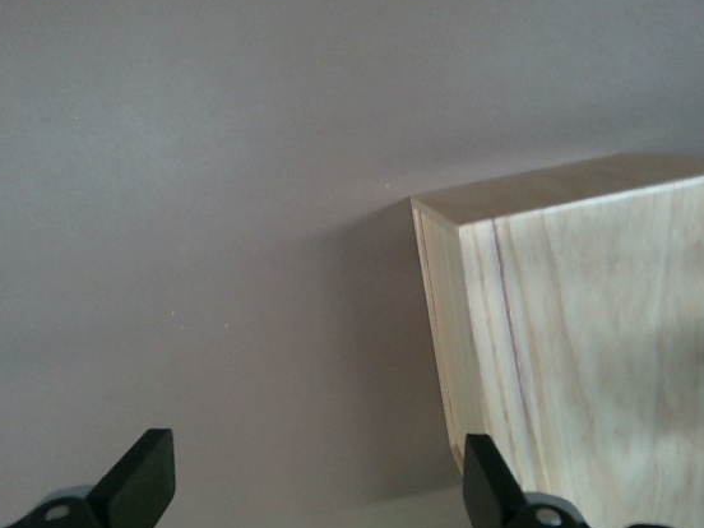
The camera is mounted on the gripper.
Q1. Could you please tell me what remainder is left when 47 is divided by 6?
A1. The remainder is 5 when 47 is divided by 6.

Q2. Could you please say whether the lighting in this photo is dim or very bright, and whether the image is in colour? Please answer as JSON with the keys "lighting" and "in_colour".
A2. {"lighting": "dim", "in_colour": true}

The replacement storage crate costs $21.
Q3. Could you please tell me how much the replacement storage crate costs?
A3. $21

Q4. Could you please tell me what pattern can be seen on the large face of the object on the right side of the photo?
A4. Wood grain with a dark streak

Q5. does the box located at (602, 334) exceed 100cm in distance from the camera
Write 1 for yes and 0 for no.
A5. 0

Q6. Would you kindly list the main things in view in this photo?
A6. The photo shows a pale wooden box-like object, a plain greyish surface and two black gripper fingers.

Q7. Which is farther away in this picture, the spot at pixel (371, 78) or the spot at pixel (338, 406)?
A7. spot at pixel (338, 406)

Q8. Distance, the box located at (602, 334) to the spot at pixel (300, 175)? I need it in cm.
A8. 35.2

